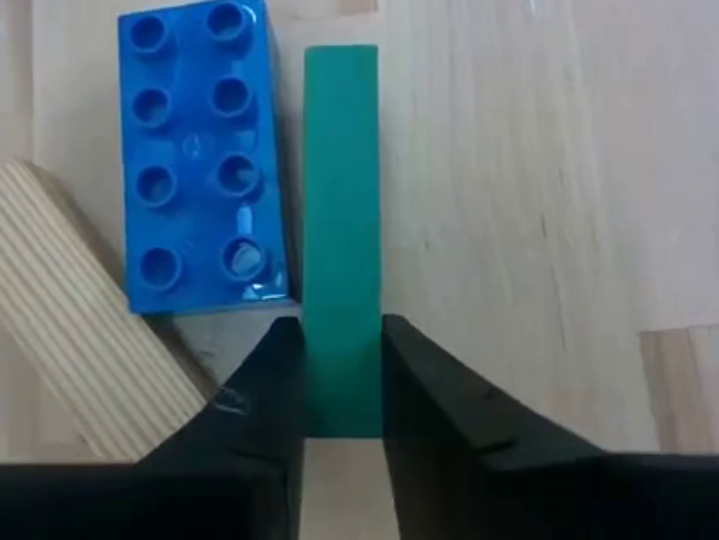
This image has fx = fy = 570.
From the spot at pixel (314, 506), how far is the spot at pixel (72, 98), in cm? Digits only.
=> 11.0
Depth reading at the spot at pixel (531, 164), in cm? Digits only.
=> 12.9
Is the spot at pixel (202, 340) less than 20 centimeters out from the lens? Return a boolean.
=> True
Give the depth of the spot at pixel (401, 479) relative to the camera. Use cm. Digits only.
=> 8.7
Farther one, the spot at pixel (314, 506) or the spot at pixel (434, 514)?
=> spot at pixel (314, 506)
